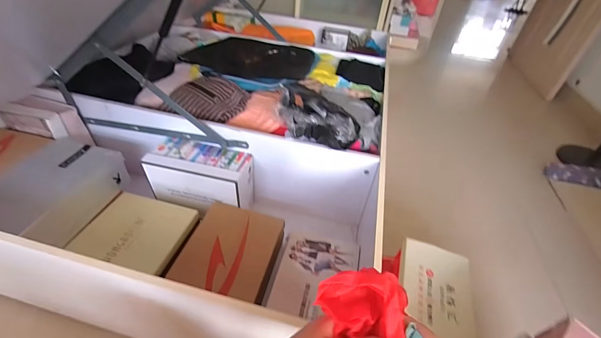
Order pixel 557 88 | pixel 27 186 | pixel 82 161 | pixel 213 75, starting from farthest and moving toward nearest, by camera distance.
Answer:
pixel 557 88 > pixel 213 75 > pixel 82 161 > pixel 27 186

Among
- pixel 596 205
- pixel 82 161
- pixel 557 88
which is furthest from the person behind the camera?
pixel 557 88

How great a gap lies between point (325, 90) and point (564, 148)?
4.987 feet

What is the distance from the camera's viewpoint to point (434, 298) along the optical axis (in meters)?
0.718

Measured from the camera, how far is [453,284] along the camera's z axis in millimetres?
743

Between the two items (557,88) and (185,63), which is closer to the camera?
(185,63)

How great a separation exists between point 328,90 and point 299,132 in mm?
404

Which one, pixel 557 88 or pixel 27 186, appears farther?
pixel 557 88

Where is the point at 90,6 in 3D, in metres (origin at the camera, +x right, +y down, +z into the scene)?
(-0.738, -0.571, 1.020)

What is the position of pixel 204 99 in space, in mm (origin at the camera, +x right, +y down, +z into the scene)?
(-327, -239, 989)

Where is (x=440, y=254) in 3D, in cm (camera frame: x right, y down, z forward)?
(38.1, 23.3, 79.1)

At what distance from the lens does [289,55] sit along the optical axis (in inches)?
52.68

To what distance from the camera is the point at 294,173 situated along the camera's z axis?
95.9cm

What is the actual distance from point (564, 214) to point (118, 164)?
179.0 cm

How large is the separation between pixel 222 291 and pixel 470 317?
0.588 m

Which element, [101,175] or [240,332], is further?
[101,175]

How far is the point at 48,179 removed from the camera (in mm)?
745

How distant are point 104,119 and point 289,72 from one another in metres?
0.773

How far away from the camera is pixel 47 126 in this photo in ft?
2.736

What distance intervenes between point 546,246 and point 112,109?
1.794m

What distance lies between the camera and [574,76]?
81.84 inches

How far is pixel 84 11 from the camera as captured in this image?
39.70 inches

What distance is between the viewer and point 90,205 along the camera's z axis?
76.6 centimetres
